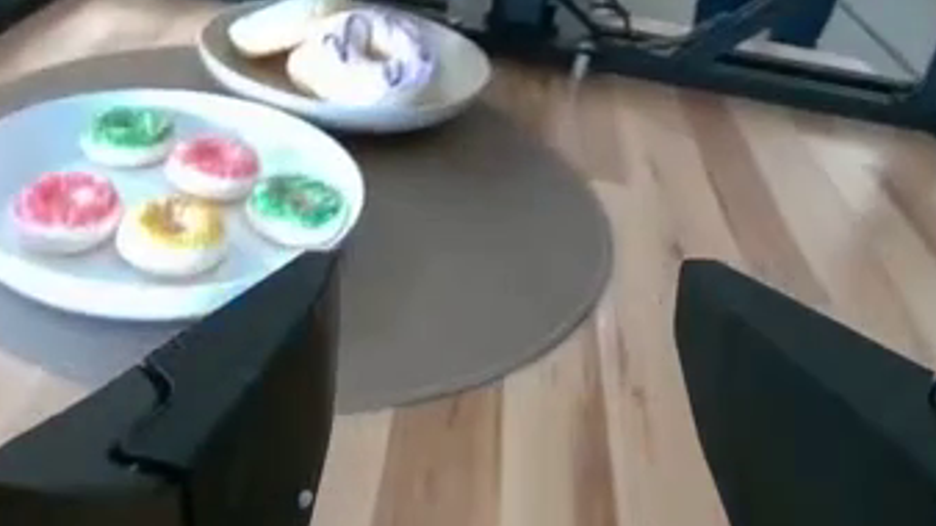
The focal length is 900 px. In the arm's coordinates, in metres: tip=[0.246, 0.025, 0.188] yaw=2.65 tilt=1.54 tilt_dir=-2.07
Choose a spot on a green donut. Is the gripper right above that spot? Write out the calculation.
Green donut: at (294, 197)
Where the gripper would land: below the picture
Error right in the picture ≈ -0.069 m
Error up in the picture ≈ 0.330 m
Picture right, in the arm's axes = (cos(yaw), sin(yaw)) = (cos(2.65), sin(2.65)) = (-0.882, 0.472)
Picture up, in the arm's axes = (-sin(yaw), cos(yaw)) = (-0.472, -0.882)
Move = error right × picture right + error up × picture up = -0.069 × (-0.882, 0.472) + 0.330 × (-0.472, -0.882) = (-0.095, -0.324) m
Target = tip + move = (0.246, 0.025) + (-0.095, -0.324) = (0.151, -0.299) m
Distance to move = √((-0.095)² + (-0.324)²) = 0.338 m
Lined up (within 0.02 m)? 0.338 ≥ 0.02, so no
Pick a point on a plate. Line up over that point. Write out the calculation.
Plate: at (26, 148)
Where the gripper would land: below the picture
Error right in the picture ≈ -0.215 m
Error up in the picture ≈ 0.348 m
Picture right, in the arm's axes = (cos(yaw), sin(yaw)) = (cos(2.65), sin(2.65)) = (-0.882, 0.472)
Picture up, in the arm's axes = (-sin(yaw), cos(yaw)) = (-0.472, -0.882)
Move = error right × picture right + error up × picture up = -0.215 × (-0.882, 0.472) + 0.348 × (-0.472, -0.882) = (0.025, -0.408) m
Target = tip + move = (0.246, 0.025) + (0.025, -0.408) = (0.271, -0.383) m
Distance to move = √(0.025² + (-0.408)²) = 0.409 m
Lined up before moving (within 0.02 m)? 0.409 ≥ 0.02, so no
